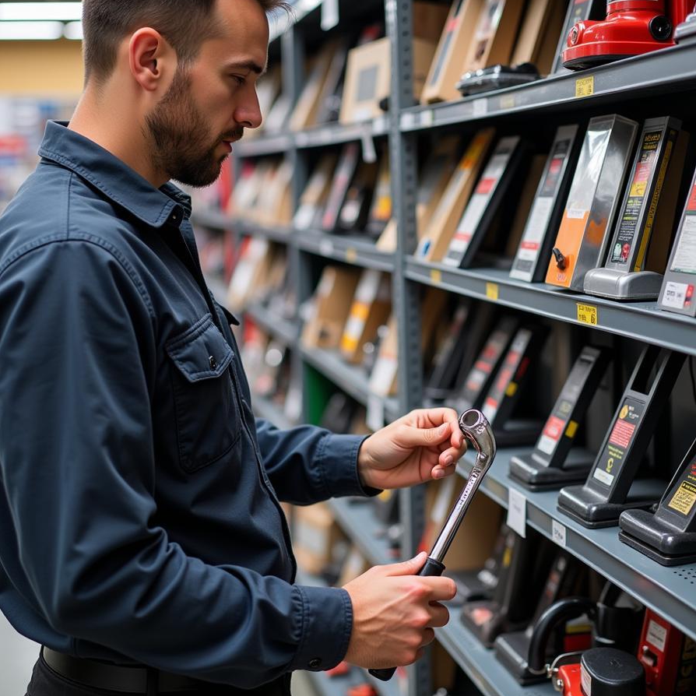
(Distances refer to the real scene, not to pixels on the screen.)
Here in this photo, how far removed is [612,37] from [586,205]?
1.05ft

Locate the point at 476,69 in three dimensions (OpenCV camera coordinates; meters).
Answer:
(0.31, -0.68, 2.07)

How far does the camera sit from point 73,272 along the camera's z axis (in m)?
1.07

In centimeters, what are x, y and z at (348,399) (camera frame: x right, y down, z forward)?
(0, 23, 371)

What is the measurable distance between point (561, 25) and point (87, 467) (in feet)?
5.12

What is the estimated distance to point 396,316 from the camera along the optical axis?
8.15ft

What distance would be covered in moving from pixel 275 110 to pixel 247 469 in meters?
3.40

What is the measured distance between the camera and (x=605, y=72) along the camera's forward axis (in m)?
1.36

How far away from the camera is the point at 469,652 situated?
2067 millimetres

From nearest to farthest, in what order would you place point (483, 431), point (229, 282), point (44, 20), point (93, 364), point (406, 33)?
point (93, 364)
point (483, 431)
point (406, 33)
point (229, 282)
point (44, 20)

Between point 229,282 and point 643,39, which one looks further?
point 229,282

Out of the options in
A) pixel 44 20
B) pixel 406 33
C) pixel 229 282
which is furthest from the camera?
pixel 44 20

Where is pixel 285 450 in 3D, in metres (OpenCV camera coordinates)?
(-0.13, 0.22, 1.80)

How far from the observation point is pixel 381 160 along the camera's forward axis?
10.7ft

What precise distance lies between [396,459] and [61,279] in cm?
85

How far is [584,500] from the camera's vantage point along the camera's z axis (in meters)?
1.60

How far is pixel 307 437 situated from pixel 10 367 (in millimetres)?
834

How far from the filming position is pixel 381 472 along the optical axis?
1.75 m

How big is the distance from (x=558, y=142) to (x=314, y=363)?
2.15 metres

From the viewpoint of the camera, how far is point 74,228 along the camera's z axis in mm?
1114

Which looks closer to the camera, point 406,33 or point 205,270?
point 406,33

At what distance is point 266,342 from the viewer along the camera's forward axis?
5.04 metres

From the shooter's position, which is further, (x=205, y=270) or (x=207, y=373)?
(x=205, y=270)
